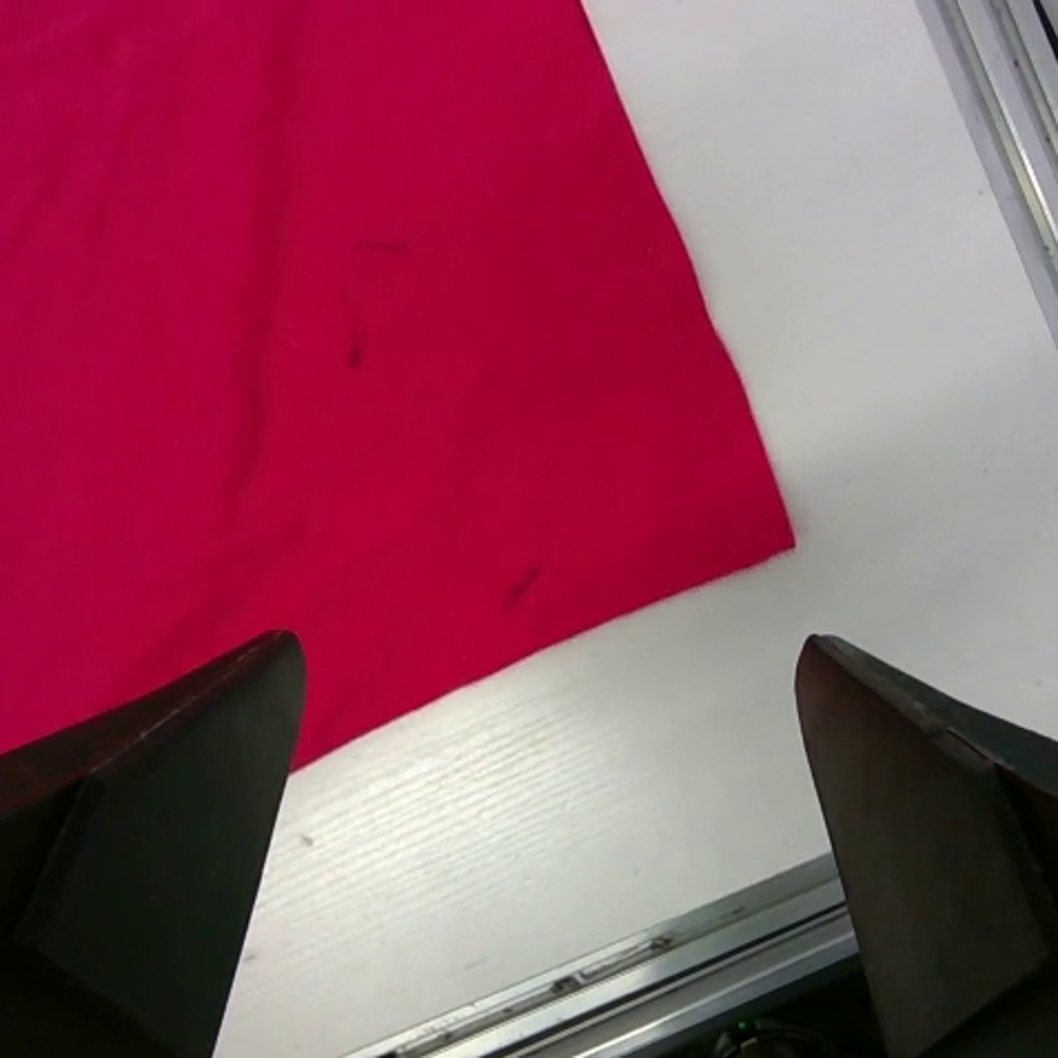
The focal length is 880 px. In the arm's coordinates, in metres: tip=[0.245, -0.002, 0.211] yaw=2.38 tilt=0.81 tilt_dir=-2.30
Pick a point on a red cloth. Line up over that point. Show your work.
Red cloth: at (267, 316)
Where the gripper would land: (553, 545)
Error right in the image ≈ -0.117 m
Error up in the image ≈ 0.092 m
Image right, in the arm's axes = (cos(yaw), sin(yaw)) = (cos(2.38), sin(2.38)) = (-0.724, 0.690)
Image up, in the arm's axes = (-sin(yaw), cos(yaw)) = (-0.690, -0.724)
Move = error right × image right + error up × image up = -0.117 × (-0.724, 0.690) + 0.092 × (-0.690, -0.724) = (0.021, -0.147) m
New position = tip + move = (0.245, -0.002) + (0.021, -0.147) = (0.266, -0.149) m
Length of the move = √(0.021² + (-0.147)²) = 0.148 m
Lined up before moving (within 0.02 m)? 0.148 ≥ 0.02, so no
